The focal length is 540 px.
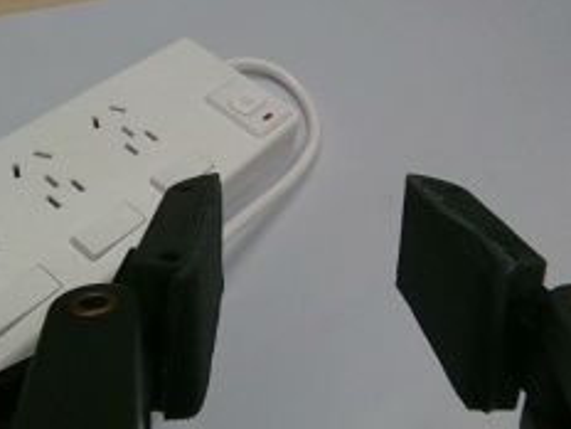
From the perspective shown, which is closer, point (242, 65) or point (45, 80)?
point (45, 80)

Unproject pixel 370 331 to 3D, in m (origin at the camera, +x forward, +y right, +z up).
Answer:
(0.244, 0.038, -0.053)

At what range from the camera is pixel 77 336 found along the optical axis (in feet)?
0.220

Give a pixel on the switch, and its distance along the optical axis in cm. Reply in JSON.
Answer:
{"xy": [244, 104], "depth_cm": 27.5}

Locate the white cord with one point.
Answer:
(303, 161)

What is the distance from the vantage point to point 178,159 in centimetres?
24.8

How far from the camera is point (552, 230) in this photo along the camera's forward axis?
306 mm

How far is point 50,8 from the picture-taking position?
1.085ft

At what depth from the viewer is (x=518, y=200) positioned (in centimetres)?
31.4

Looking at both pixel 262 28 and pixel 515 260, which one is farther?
pixel 262 28

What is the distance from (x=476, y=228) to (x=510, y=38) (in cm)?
39.0

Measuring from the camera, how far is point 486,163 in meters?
0.328

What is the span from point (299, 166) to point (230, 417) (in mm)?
131

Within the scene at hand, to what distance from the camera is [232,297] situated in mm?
240

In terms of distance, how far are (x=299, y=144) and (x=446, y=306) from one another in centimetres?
21.8

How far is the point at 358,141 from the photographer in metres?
0.315

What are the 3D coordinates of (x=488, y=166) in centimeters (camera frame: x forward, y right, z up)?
(32.7, 12.3, 2.9)

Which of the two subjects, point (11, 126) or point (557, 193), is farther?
point (557, 193)

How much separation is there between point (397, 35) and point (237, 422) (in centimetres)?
29.5
